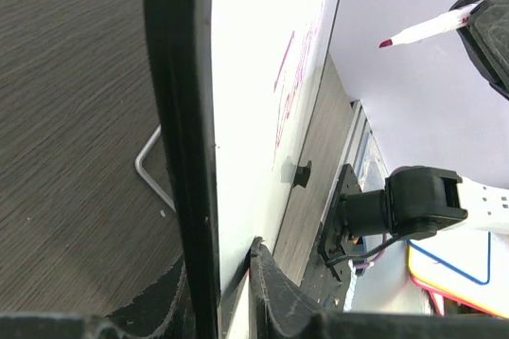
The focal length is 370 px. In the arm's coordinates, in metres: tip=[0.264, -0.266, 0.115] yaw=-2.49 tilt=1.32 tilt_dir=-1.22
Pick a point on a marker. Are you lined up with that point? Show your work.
Marker: pixel (455, 19)
Spot straight below the gripper: (83, 274)
Gap right in the image ≈ 0.093 m
Gap up in the image ≈ 0.132 m
Image right, in the arm's axes = (cos(yaw), sin(yaw)) = (cos(-2.49), sin(-2.49)) = (-0.795, -0.606)
Image up, in the arm's axes = (-sin(yaw), cos(yaw)) = (0.606, -0.795)
Move = gap right × image right + gap up × image up = 0.093 × (-0.795, -0.606) + 0.132 × (0.606, -0.795) = (0.006, -0.161) m
Target = tip + move = (0.264, -0.266) + (0.006, -0.161) = (0.270, -0.427) m
Distance to move = √(0.006² + (-0.161)²) = 0.161 m
Lined up (within 0.02 m)? 0.161 ≥ 0.02, so no
